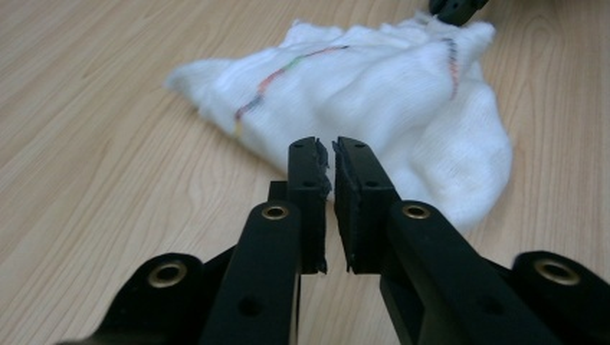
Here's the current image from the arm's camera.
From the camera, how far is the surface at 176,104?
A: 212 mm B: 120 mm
A
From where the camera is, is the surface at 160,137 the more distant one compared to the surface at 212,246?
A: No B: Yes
B
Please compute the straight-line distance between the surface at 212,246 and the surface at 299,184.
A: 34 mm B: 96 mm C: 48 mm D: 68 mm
B
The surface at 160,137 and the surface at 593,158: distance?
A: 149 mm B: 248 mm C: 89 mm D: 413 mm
B
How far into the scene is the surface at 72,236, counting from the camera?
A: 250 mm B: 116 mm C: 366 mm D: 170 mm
D
